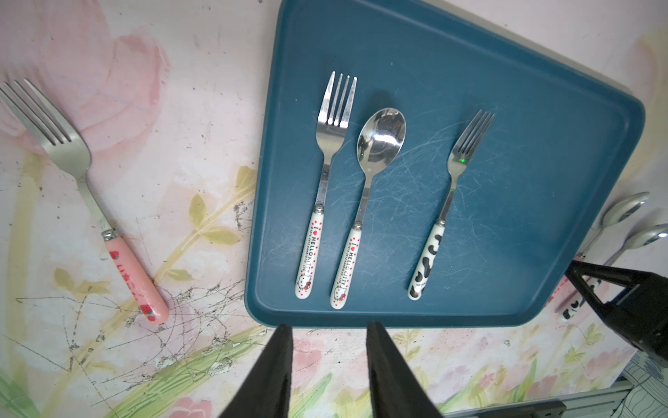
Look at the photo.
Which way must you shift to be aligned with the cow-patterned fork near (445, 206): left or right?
Right, as far as I can tell.
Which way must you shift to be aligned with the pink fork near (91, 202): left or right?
Left, as far as I can tell.
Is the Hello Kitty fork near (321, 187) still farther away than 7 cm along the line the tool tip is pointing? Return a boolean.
True
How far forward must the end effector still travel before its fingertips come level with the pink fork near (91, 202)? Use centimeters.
Roughly 8.8 cm.
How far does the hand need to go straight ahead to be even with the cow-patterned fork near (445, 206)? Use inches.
About 5.4 in, forward only.
